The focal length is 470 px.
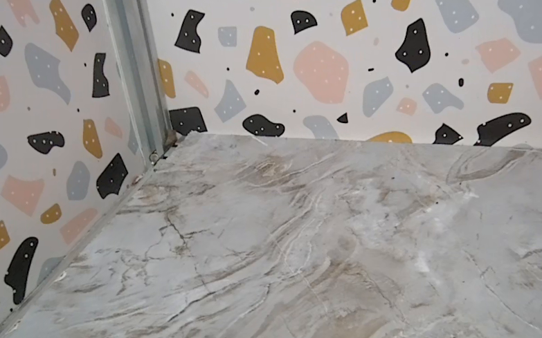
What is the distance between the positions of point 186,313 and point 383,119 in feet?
1.034

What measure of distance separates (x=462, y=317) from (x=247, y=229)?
17.2cm

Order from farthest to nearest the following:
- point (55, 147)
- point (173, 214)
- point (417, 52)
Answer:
point (417, 52) → point (55, 147) → point (173, 214)

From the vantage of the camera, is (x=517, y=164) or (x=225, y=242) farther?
(x=517, y=164)

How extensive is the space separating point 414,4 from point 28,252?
1.345ft

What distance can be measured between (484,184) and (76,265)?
1.117ft

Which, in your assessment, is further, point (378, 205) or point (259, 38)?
point (259, 38)

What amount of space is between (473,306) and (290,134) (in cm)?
31.2

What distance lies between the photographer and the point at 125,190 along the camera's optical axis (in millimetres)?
542

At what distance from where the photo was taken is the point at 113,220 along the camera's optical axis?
0.400 metres

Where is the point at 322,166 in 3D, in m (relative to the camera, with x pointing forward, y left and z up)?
(0.457, -0.049, -0.002)

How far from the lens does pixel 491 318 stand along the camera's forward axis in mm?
271

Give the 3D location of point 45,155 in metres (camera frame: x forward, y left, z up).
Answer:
(0.425, 0.205, 0.008)

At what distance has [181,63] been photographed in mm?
551

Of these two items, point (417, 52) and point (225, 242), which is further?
point (417, 52)

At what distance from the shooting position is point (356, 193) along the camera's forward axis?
40.8 centimetres

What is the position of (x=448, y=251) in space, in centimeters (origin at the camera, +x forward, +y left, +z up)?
(32.8, -12.6, -5.7)

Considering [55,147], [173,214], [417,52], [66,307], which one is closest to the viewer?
[66,307]

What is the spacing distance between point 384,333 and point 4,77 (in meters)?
0.344

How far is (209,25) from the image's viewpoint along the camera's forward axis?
20.69 inches

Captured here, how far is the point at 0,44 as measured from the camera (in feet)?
1.265

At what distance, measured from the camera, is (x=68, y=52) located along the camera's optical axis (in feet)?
1.499

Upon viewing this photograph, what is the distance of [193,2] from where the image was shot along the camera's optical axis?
520 millimetres
